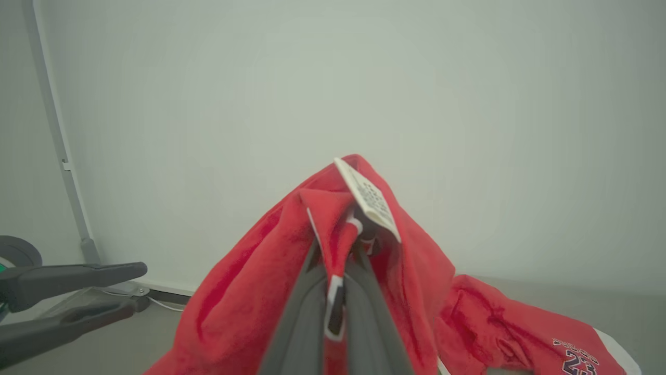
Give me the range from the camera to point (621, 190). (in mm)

578

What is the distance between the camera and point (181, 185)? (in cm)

75.9

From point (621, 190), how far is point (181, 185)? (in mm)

1144

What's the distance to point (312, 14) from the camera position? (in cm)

55.7

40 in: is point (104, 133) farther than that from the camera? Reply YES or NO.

NO

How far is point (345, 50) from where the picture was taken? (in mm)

573

